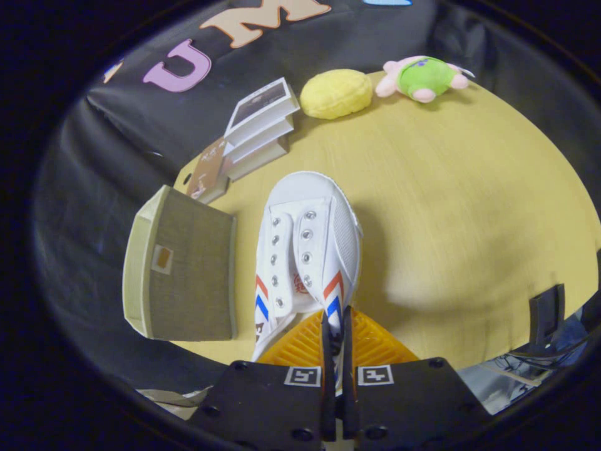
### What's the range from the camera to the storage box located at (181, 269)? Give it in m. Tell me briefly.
Close to 0.270 m.

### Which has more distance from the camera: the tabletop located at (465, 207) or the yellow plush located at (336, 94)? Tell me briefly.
My answer is the yellow plush.

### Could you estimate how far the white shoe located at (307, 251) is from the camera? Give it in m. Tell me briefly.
Roughly 0.148 m.

